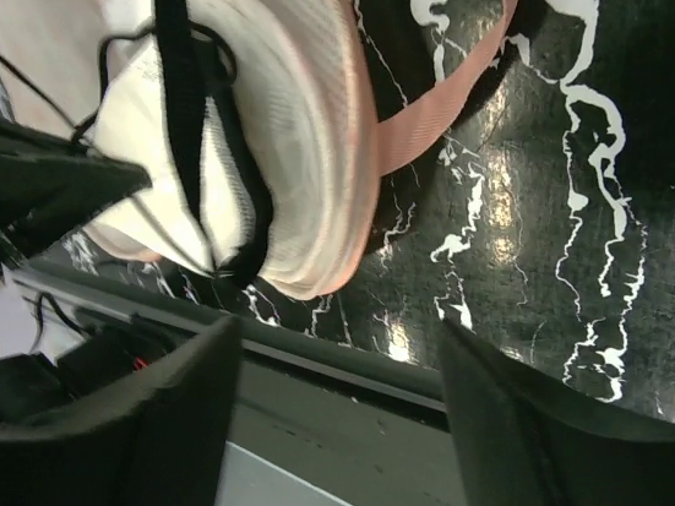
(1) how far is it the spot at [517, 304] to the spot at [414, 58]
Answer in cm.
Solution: 11.3
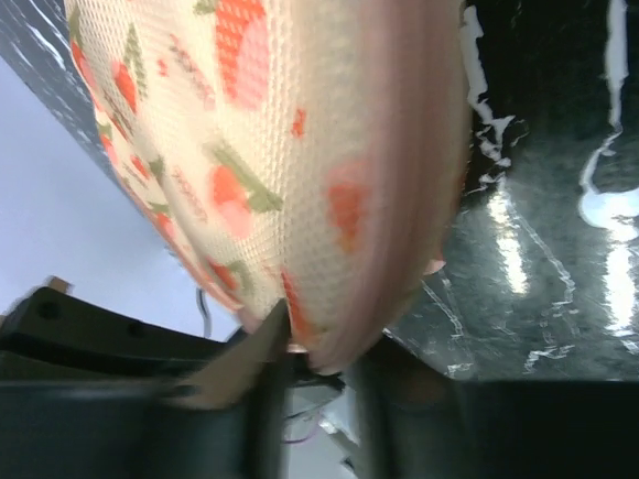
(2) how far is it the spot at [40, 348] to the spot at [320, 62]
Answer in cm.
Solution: 13.9
